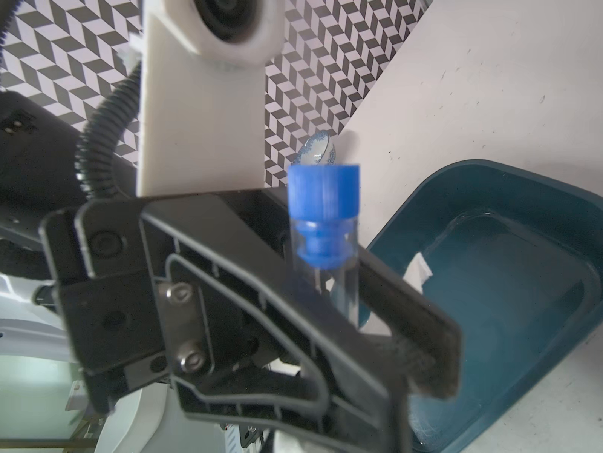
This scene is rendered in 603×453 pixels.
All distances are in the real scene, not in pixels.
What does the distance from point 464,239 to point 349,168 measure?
0.256m

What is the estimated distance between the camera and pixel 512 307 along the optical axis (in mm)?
205

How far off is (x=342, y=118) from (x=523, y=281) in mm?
500

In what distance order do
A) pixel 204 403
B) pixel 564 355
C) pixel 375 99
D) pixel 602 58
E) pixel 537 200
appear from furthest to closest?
pixel 375 99, pixel 602 58, pixel 537 200, pixel 564 355, pixel 204 403

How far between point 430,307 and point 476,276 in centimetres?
21.9

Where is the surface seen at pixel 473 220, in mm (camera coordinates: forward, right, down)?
(259, 182, -6)

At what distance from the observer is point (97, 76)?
0.450 metres

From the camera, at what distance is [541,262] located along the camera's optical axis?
20.4 centimetres

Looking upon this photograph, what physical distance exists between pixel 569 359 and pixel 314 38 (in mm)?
595

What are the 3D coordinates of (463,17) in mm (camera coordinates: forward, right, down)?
(452, 290, -348)

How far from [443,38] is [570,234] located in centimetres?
44.0

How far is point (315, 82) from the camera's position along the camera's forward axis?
562 mm

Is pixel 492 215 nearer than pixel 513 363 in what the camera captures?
No

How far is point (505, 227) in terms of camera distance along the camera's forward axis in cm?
23.5

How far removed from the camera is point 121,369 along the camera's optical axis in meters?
0.083

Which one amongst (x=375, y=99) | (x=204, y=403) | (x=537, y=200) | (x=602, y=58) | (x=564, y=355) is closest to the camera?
(x=204, y=403)

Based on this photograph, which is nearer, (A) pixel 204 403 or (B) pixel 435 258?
(A) pixel 204 403

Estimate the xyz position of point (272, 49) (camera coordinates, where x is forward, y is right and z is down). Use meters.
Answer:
(0.087, -0.009, -0.055)

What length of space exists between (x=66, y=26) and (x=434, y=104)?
0.581 metres

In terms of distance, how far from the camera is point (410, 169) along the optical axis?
0.367 m

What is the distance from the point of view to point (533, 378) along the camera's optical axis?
135 mm

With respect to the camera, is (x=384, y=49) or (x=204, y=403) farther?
(x=384, y=49)

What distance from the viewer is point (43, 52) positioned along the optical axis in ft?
1.385
